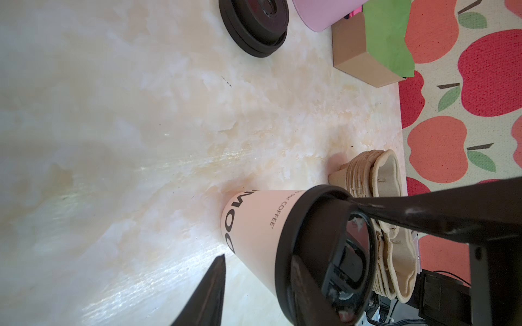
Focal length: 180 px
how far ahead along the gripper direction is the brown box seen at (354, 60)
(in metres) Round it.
About 0.29 metres
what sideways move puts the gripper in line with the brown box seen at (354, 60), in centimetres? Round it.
Right: 17 centimetres
